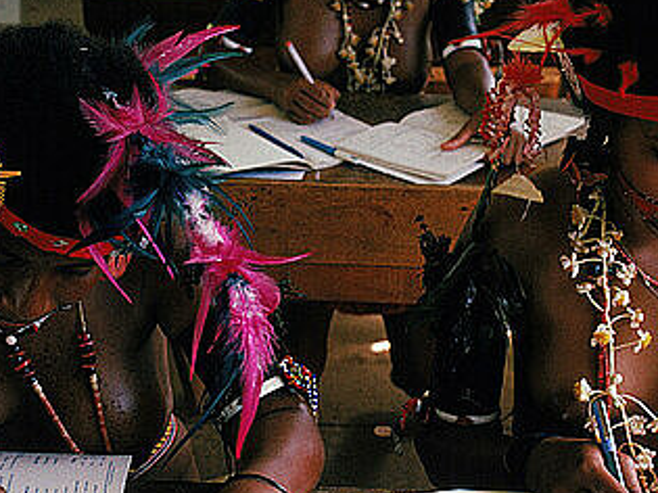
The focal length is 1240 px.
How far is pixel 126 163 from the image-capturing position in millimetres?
1150

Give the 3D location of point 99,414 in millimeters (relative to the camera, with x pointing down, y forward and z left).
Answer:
(201, 1478, 275)

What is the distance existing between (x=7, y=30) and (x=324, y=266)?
4.32 feet

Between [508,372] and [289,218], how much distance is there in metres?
1.05

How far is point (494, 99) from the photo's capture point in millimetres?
1579

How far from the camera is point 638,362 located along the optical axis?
1478 mm

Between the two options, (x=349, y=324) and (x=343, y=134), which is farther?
(x=349, y=324)

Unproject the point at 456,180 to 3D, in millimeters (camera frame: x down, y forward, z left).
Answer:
(-124, 2341, -240)

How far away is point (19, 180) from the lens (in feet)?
3.77

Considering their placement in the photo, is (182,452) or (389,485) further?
(389,485)

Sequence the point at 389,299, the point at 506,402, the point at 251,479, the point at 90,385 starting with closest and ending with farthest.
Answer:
the point at 251,479, the point at 90,385, the point at 389,299, the point at 506,402

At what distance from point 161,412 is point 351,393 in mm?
1548

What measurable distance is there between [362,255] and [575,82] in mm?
1084

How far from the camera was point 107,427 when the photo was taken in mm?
1492

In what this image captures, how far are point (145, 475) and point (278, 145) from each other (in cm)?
106

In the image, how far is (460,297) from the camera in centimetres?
147

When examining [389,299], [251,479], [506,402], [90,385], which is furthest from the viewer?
[506,402]

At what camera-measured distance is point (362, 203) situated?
7.70 feet

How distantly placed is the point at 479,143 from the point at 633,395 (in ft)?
3.62

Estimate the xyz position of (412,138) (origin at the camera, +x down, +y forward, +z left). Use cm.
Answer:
(-22, 251, -17)

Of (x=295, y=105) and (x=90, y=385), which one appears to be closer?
(x=90, y=385)

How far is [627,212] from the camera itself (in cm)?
146

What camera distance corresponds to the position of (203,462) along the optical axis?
2.75 m
